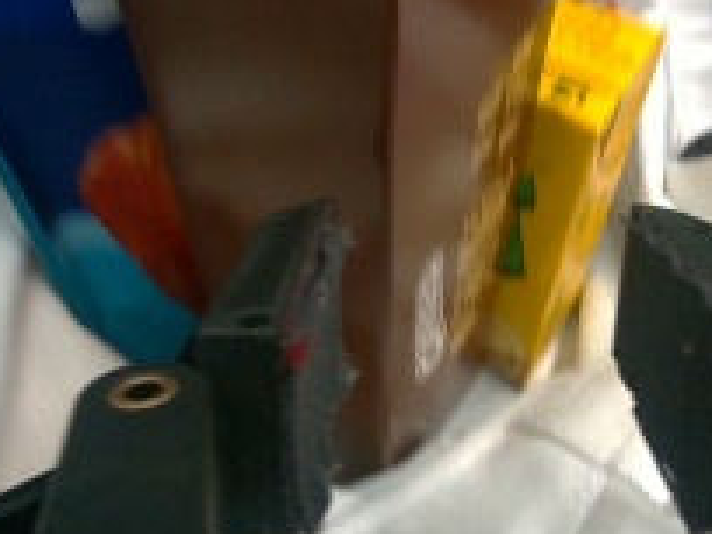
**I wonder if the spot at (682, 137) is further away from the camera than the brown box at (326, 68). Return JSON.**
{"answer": true}

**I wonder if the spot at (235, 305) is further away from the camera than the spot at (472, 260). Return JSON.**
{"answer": false}

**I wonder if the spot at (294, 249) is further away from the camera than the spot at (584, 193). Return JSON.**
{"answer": false}

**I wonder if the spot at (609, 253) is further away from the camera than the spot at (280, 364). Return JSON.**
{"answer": true}

